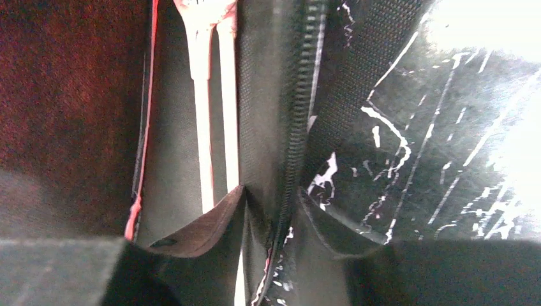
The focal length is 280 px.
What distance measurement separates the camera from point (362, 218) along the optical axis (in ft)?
0.53

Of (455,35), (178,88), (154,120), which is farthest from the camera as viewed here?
(154,120)

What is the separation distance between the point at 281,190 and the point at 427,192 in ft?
0.24

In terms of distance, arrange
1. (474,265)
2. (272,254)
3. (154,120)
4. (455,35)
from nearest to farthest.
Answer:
(474,265) < (455,35) < (272,254) < (154,120)

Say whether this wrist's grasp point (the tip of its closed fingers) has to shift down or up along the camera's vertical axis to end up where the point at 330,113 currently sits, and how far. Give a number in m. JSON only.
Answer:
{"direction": "up", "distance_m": 0.044}

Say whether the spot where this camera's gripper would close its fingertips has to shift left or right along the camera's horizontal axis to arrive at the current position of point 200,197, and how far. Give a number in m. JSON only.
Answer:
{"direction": "left", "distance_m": 0.051}

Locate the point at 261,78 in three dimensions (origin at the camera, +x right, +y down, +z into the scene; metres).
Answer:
(-0.004, -0.037, 0.130)

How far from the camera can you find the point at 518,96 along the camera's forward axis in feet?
0.35

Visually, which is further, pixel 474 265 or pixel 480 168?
pixel 480 168

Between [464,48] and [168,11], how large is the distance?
16.2 centimetres

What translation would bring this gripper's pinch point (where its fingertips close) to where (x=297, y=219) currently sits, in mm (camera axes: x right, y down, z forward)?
(13, 6, -35)

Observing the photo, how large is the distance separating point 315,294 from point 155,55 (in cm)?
17.7

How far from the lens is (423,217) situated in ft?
0.46

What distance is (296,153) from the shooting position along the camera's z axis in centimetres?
12.7

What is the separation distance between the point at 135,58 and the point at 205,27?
6.0 cm

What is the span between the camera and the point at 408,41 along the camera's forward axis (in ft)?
0.41

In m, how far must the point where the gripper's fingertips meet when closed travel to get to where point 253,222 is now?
0.02

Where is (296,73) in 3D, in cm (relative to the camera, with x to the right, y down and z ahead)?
(1.1, -3.4, 11.2)

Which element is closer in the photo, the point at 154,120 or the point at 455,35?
the point at 455,35

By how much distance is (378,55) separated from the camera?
133mm

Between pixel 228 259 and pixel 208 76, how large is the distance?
0.11 meters

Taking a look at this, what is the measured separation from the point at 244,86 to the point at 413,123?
0.282ft

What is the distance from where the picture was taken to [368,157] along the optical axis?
149 millimetres

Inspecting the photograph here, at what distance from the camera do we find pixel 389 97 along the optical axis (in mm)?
135

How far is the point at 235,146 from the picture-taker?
16.8cm

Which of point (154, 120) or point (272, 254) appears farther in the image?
point (154, 120)

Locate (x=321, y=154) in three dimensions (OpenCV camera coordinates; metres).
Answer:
(0.030, -0.001, 0.164)
